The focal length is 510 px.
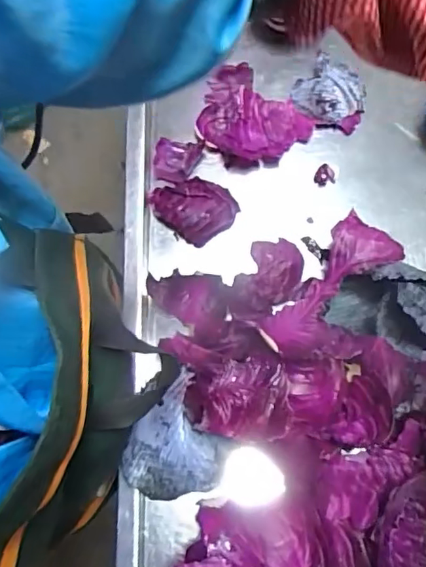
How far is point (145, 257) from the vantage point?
2.070 ft

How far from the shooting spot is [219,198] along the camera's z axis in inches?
25.42

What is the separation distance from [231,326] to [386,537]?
0.901 feet

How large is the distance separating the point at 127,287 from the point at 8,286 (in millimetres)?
341

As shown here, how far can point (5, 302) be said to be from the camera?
0.262 m

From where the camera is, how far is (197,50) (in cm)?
22.6

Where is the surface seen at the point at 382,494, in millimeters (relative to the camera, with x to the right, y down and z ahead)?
(174, 217, 506)

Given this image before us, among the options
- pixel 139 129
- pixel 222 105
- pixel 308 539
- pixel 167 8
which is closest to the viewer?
pixel 167 8

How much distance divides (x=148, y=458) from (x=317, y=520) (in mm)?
190

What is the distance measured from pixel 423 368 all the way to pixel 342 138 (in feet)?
1.076

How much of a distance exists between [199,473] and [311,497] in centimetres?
12.1

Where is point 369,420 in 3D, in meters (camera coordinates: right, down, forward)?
(0.154, 0.135, 0.492)

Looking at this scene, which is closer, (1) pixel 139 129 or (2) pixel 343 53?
(1) pixel 139 129

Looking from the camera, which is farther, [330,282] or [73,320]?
[330,282]

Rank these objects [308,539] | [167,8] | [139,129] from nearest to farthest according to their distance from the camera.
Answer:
[167,8] → [308,539] → [139,129]

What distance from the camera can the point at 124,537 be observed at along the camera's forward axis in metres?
0.506

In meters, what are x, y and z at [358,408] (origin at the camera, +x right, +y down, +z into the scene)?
(0.157, 0.135, 0.539)

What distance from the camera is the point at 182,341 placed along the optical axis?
58.7 centimetres

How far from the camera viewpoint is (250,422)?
20.28 inches

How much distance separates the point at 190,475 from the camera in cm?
53.0

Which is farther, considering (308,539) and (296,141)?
(296,141)

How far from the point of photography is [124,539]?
0.505m

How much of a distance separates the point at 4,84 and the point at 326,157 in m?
0.517
